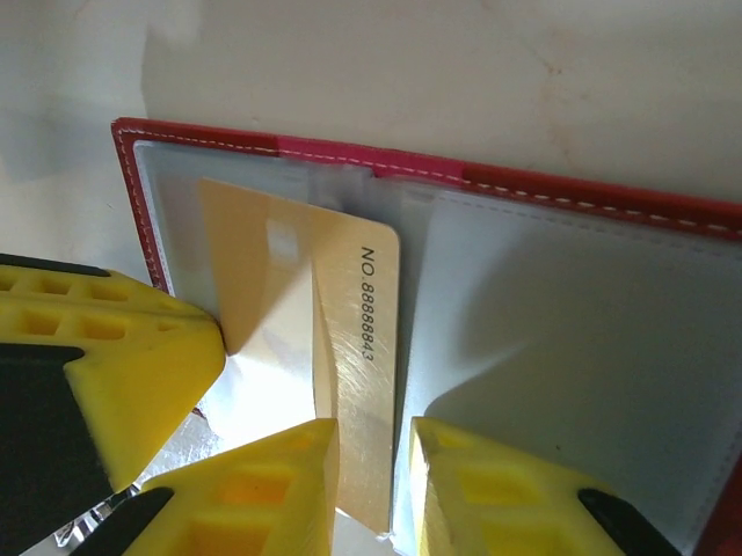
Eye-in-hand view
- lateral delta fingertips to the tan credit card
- 0.014 meters to the left
